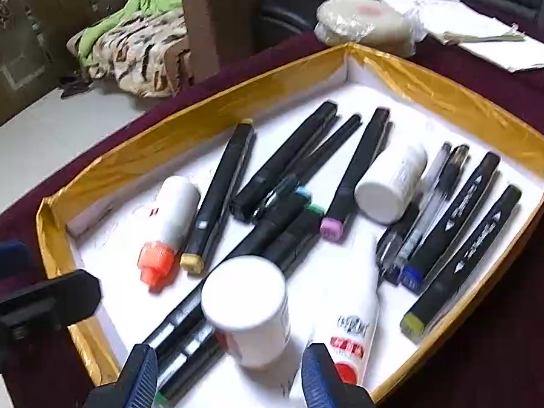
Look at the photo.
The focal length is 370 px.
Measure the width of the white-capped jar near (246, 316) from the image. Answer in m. Approximately 0.032 m
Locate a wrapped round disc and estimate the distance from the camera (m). (364, 20), 0.324 m
